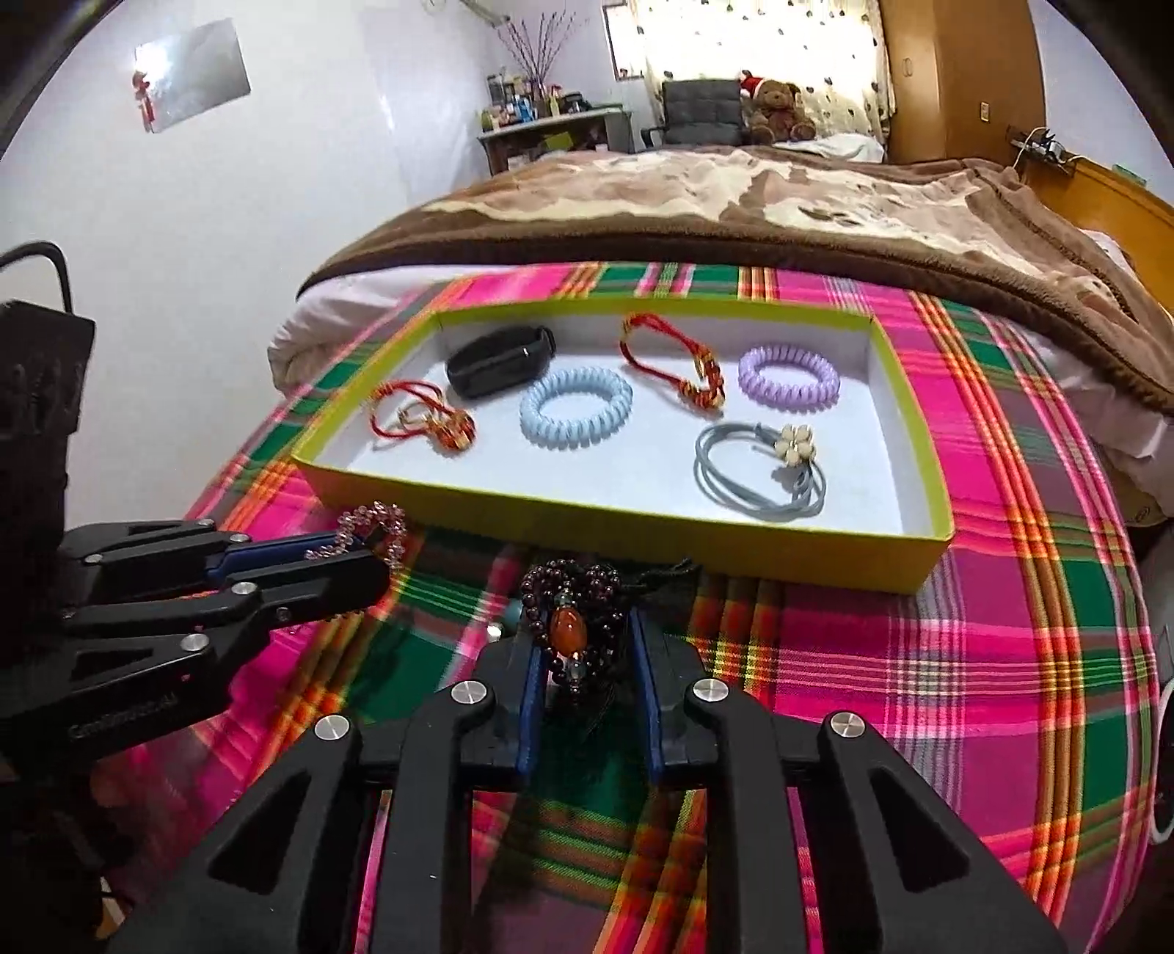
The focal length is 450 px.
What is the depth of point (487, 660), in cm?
9.1
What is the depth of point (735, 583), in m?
0.147
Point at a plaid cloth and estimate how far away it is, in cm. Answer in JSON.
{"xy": [935, 660], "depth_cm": 10.9}
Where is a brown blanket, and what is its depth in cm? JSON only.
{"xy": [764, 210], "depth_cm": 69.1}
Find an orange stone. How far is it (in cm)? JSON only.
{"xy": [569, 630], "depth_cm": 10.1}
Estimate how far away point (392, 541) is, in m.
0.140
